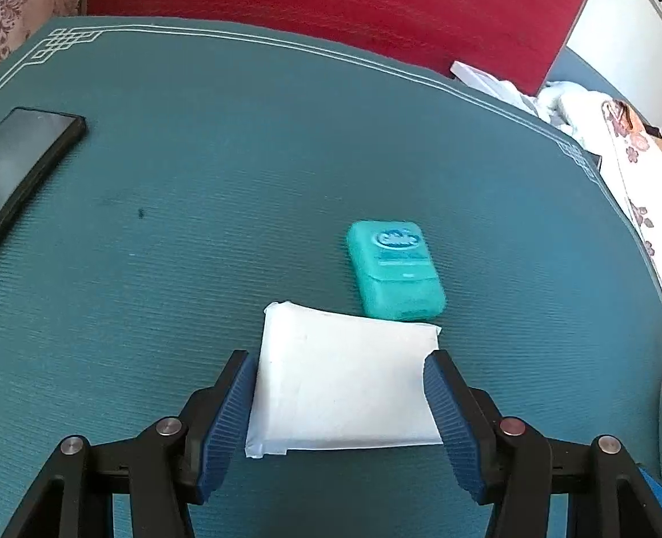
Of the flat white soft pouch at <343, 383> and the teal ribbed desk mat at <228, 183>, which lies nearer to the camera?
Options: the teal ribbed desk mat | the flat white soft pouch
Answer: the flat white soft pouch
How far off is the small teal plastic floss case at <394, 269> from whoever took this picture?
Options: 153 mm | 325 mm | 692 mm | 1472 mm
Answer: 153 mm
Give the depth of the spot at <490, 190> relative to the camera.
Options: 171 mm | 115 mm | 254 mm
Answer: 254 mm
I'm trying to tell which is farther from the camera, the spot at <503, 130> or the spot at <50, 314>.
Options: the spot at <503, 130> | the spot at <50, 314>
Answer: the spot at <503, 130>
What's the distance to the spot at <132, 49> from the camera position?
Options: 141 mm | 88 mm | 226 mm
Answer: 226 mm
Depth comparison between the spot at <457, 30> and the spot at <94, 166>: which is farther?
Options: the spot at <457, 30> | the spot at <94, 166>
Answer: the spot at <457, 30>
So how far away from us is the spot at <248, 254> in this picture?
Options: 155 mm | 107 mm | 224 mm | 74 mm
Answer: 155 mm
